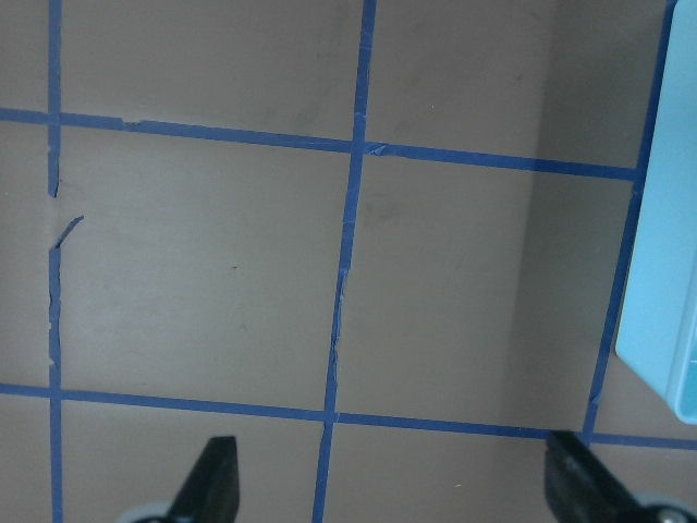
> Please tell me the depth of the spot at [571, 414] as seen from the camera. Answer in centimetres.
46.2 cm
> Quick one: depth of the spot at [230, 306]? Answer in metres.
0.438 m
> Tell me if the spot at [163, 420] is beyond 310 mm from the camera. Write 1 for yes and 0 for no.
1
